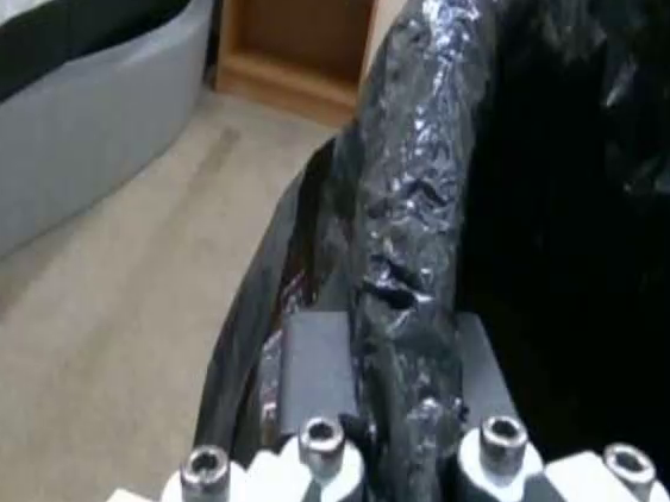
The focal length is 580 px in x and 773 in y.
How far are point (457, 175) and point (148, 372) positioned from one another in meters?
0.686

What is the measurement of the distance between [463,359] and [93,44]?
995 millimetres

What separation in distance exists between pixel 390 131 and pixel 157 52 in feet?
3.535

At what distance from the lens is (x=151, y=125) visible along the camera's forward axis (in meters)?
1.139

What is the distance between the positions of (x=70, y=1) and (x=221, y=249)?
365 mm

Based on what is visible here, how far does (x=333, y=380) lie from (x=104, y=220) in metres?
0.956

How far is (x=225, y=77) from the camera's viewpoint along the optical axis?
62.75 inches

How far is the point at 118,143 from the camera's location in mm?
1034

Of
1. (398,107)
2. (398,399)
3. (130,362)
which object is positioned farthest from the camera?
(130,362)

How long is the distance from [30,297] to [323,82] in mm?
1031

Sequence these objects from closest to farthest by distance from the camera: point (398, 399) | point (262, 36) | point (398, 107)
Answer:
point (398, 399) → point (398, 107) → point (262, 36)

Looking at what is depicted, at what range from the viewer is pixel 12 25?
719mm

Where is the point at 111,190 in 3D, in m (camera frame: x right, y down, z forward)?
(-0.405, -0.081, 1.046)

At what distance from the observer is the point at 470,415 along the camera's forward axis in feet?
0.329

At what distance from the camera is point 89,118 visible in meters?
0.939

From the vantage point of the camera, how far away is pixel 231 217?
109.6cm

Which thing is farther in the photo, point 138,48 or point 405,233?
point 138,48

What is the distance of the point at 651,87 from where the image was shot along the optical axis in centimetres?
17.4

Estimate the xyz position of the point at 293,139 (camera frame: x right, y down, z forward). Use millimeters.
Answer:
(-105, -207, 1467)

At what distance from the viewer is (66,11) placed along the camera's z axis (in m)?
0.855

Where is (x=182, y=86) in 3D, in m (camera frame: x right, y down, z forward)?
(-0.327, -0.263, 1.254)

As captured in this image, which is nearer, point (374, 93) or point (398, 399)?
point (398, 399)
